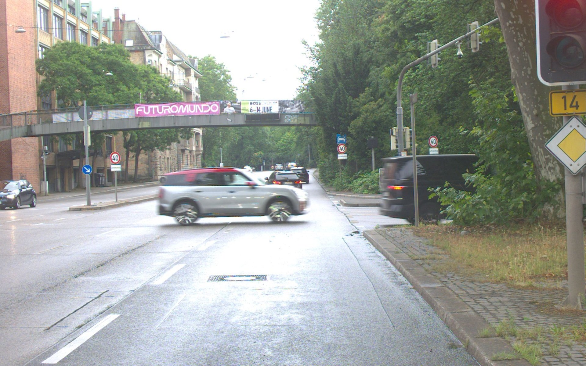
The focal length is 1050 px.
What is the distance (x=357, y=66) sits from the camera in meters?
64.4

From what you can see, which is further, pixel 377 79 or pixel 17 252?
pixel 377 79

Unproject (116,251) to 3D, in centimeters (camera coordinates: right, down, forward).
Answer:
(-337, 138, 2016)

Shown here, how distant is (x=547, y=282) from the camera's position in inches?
490

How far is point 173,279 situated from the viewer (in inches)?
575

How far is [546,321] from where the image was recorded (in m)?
9.48

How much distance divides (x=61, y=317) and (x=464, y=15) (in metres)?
46.0

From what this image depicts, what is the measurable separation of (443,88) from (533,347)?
49.2m

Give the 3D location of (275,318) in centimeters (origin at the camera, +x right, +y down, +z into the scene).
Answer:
(-16, 143, 1081)

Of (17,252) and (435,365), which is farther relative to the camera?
(17,252)

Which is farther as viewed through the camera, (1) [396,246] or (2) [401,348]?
(1) [396,246]

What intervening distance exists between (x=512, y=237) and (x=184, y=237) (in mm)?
7947

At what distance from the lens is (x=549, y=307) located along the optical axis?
10497mm

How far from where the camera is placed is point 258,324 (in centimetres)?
1028

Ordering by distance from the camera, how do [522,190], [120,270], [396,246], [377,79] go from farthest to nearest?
[377,79] → [522,190] → [396,246] → [120,270]

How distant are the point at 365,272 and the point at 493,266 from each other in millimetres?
2044

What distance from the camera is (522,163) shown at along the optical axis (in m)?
22.5

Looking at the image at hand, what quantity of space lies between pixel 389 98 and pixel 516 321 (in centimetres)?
5134

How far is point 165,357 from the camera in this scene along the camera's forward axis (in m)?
8.53

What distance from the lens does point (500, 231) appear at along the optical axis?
21520 mm

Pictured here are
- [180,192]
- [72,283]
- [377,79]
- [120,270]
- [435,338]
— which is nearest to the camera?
[435,338]

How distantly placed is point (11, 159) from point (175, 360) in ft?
238

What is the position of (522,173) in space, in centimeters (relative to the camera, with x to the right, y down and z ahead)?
(504, -13, 2276)
